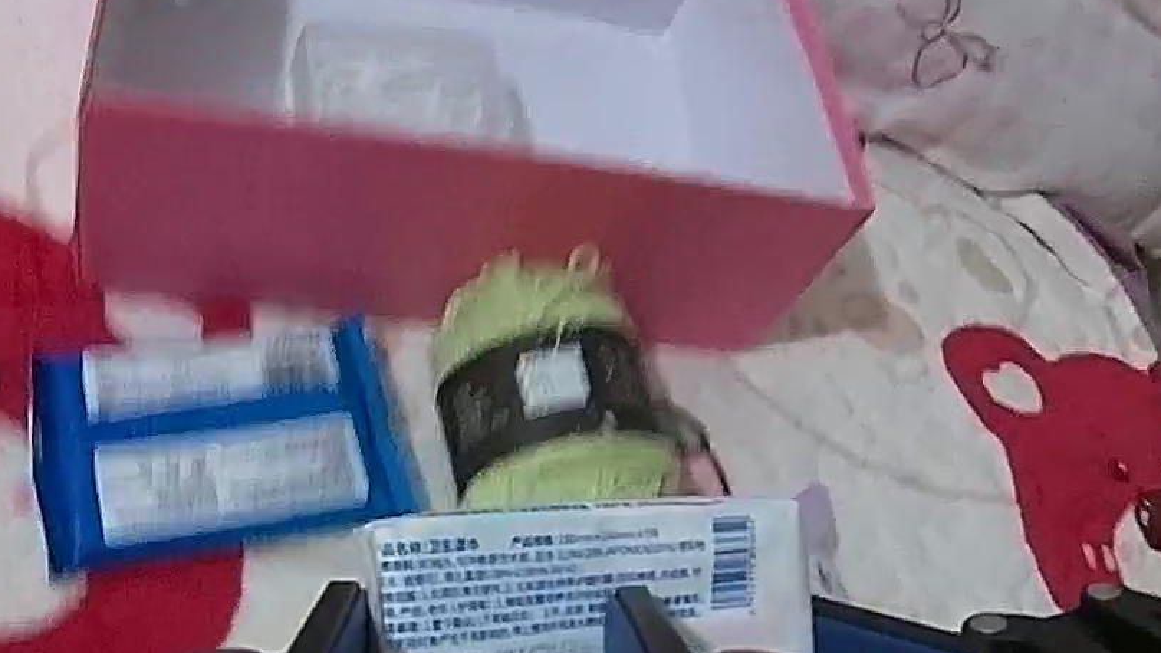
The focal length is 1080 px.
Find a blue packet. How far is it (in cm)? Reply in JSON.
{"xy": [161, 450], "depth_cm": 34.8}
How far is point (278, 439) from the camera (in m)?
0.36
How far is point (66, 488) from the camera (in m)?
0.33
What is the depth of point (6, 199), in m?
0.40
